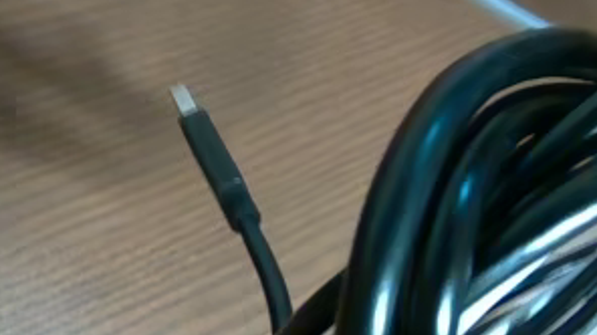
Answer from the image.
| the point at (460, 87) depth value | 0.08 m |
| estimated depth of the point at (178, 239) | 0.24 m |
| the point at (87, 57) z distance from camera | 0.22 m |
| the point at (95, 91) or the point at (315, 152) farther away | the point at (315, 152) |
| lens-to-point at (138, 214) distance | 0.23 m |
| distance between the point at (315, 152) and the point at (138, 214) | 0.09 m |
